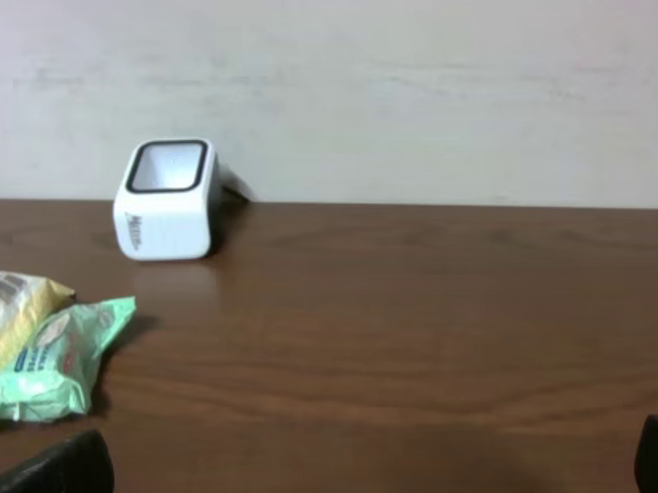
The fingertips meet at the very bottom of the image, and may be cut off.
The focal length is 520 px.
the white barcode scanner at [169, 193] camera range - 48 cm
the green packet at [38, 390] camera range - 30 cm
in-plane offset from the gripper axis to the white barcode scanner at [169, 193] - 18 cm to the left and 5 cm down
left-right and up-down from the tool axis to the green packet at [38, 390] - 19 cm to the left and 11 cm down
